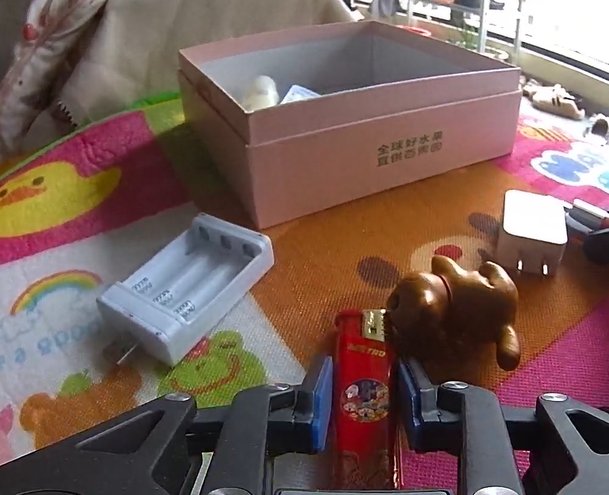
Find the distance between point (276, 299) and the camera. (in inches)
8.2 in
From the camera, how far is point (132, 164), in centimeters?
33.7 cm
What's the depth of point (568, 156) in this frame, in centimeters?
30.4 cm
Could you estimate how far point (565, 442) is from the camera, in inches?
2.6 in
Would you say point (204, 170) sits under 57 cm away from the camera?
yes
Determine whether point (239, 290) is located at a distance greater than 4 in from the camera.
yes
